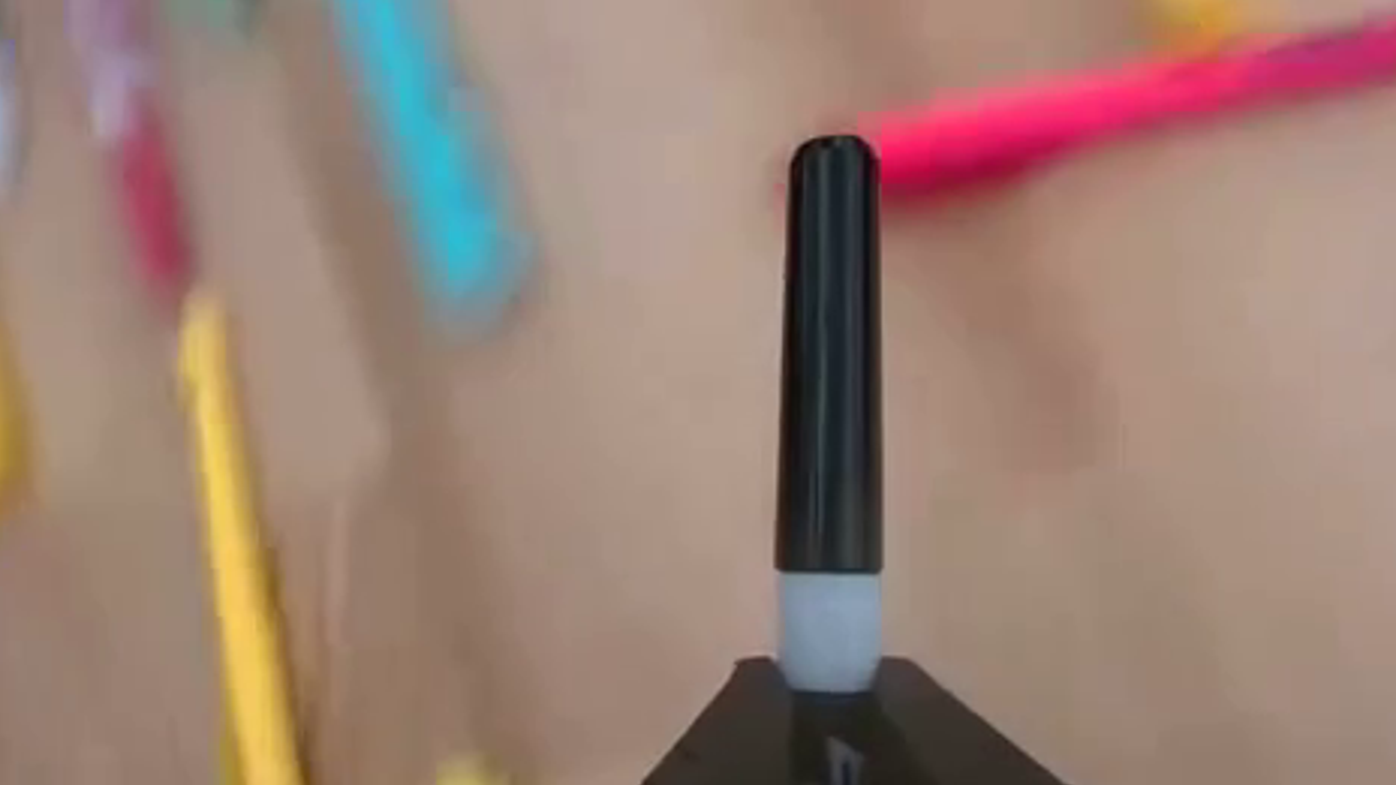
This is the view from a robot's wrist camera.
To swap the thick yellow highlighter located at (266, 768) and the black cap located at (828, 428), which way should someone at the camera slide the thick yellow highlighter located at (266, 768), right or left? right
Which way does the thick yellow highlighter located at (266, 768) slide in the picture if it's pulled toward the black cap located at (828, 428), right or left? right
